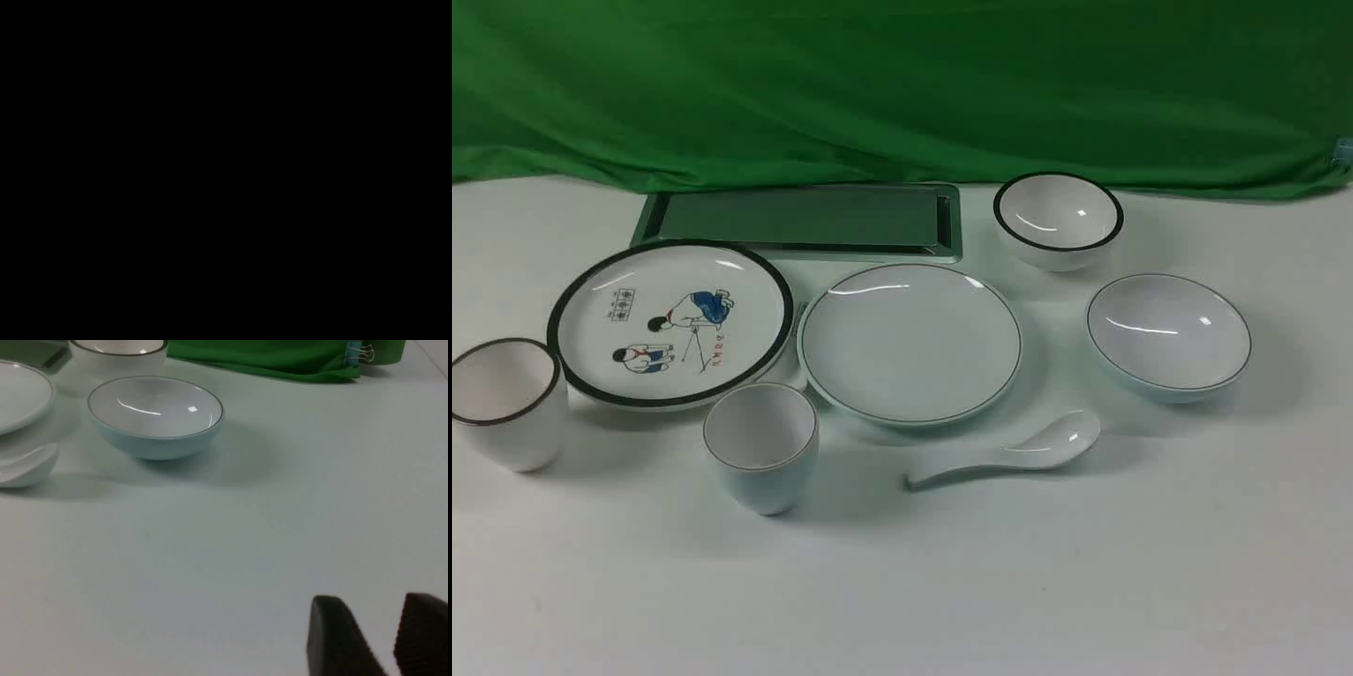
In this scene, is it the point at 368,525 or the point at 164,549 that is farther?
the point at 368,525

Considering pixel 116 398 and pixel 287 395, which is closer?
pixel 116 398

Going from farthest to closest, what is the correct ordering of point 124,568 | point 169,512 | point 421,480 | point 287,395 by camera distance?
point 287,395 > point 421,480 > point 169,512 > point 124,568

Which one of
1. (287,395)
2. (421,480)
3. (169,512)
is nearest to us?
(169,512)

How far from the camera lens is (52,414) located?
1.463 feet

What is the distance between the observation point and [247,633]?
262mm

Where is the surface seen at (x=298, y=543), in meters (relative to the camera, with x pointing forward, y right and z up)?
(0.331, 0.058, -0.028)

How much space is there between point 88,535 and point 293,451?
231 millimetres

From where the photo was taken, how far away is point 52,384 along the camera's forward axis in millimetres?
457

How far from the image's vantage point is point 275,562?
1.025ft

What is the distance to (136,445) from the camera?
358mm

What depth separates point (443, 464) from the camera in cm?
45.7

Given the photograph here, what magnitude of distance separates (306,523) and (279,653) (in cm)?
13.0

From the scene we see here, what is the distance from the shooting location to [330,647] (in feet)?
0.288

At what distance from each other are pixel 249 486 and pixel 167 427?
0.127m

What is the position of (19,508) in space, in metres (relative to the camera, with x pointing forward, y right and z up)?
(0.326, -0.157, 0.000)

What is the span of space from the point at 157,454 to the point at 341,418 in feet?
0.853

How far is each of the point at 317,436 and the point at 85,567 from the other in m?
0.299

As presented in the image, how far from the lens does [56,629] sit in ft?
0.815

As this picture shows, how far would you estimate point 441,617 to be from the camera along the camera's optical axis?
0.313ft

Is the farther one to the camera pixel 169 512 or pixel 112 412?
pixel 112 412

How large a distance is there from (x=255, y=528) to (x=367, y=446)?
0.664 feet

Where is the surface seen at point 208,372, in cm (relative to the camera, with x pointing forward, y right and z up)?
(58.6, -2.1, 18.6)
